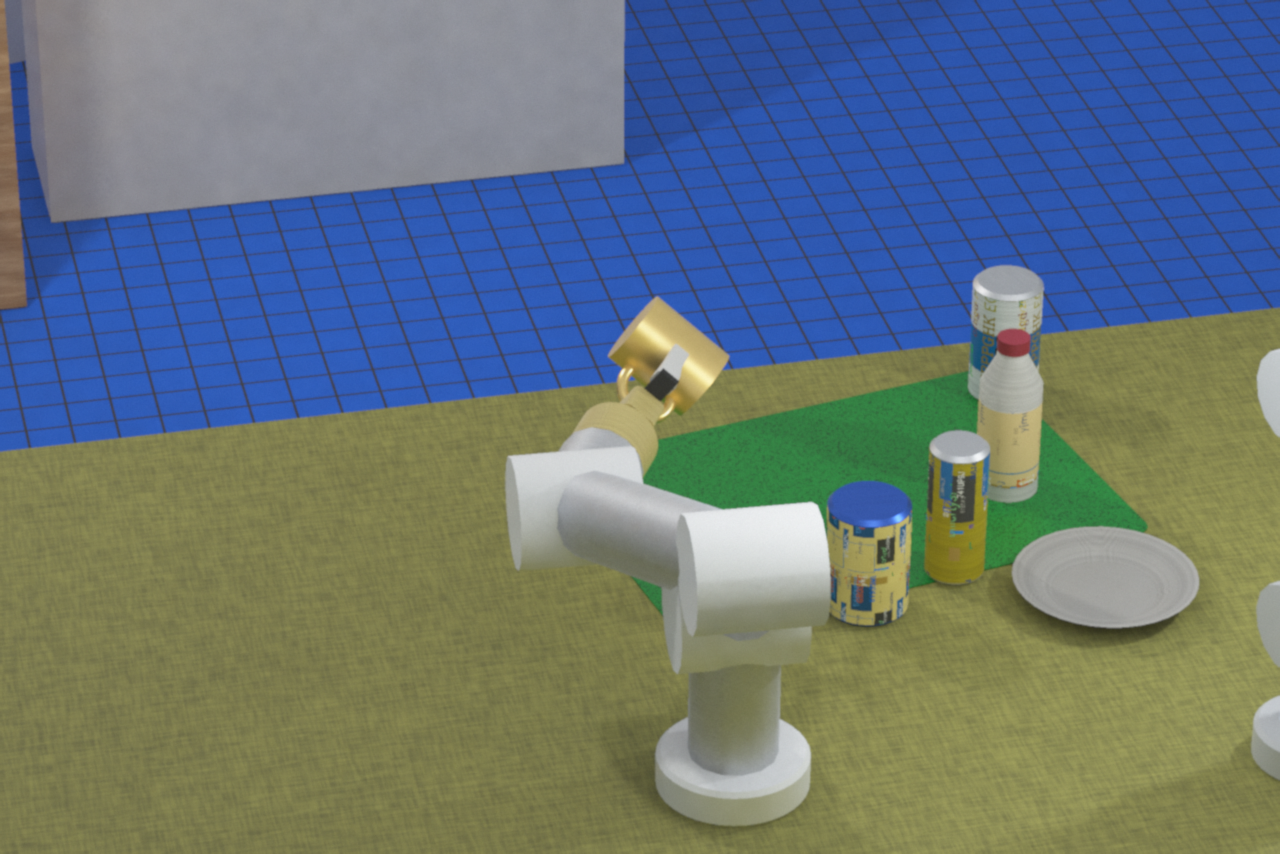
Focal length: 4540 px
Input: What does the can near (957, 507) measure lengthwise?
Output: 0.14 meters.
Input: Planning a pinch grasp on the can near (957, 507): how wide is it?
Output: 0.05 meters.
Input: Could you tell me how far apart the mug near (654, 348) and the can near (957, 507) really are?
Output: 0.30 meters.
